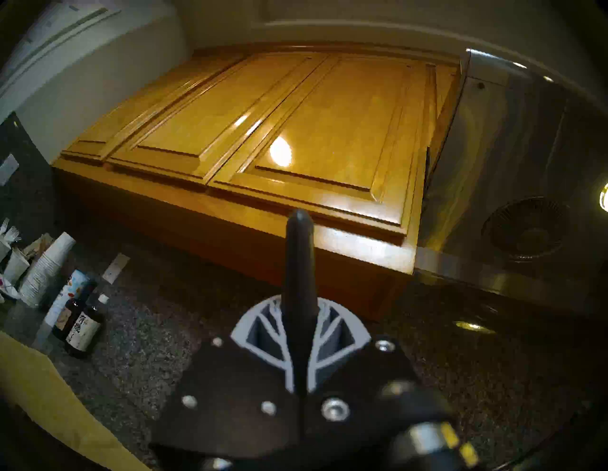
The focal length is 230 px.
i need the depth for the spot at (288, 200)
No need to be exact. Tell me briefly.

Its depth is about 442 mm.

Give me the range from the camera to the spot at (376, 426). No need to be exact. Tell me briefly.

The depth is 47 mm.

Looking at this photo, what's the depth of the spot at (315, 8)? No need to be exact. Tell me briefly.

Somewhere near 887 mm.

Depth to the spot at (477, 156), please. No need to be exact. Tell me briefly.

Approximately 367 mm.

